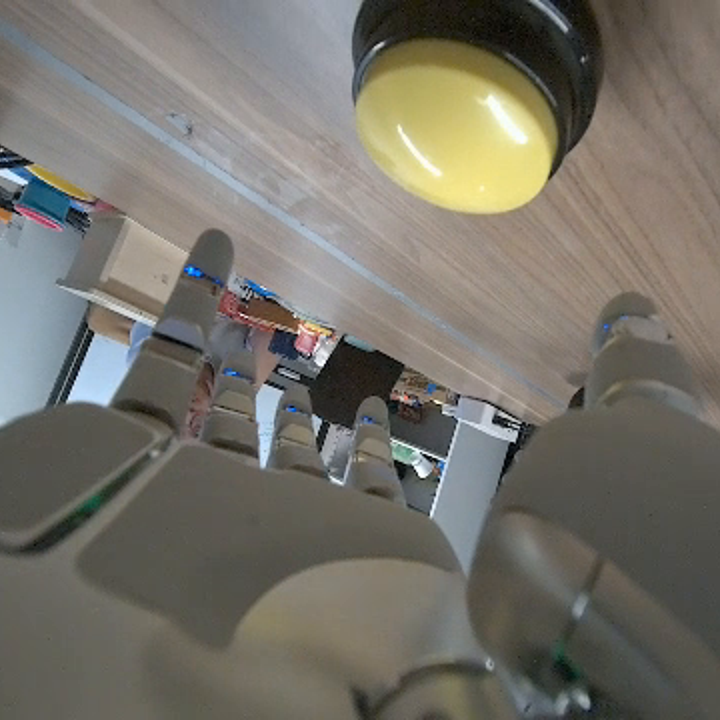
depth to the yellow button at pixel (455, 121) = 5.5 inches
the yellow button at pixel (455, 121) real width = 2.6 inches
